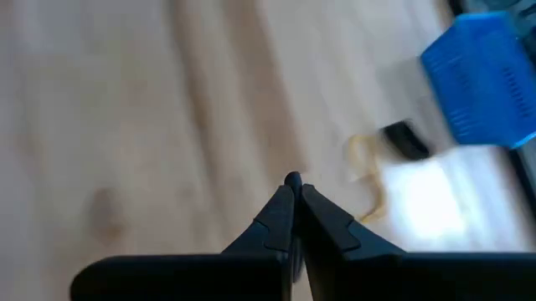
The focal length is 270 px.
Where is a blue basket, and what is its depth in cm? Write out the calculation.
Pixel: (477, 63)
Opposite edges: (458, 17), (511, 147)
Size in the image = √((511 − 458)² + (147 − 17)²) = 140 px
True size ≈ 14.8 cm
Distance from the camera = focal length × true size / size in the image = 270 × 14.8 / 140 = 28.5 cm
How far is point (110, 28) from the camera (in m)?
0.190
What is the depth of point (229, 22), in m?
0.233
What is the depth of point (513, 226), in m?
0.344
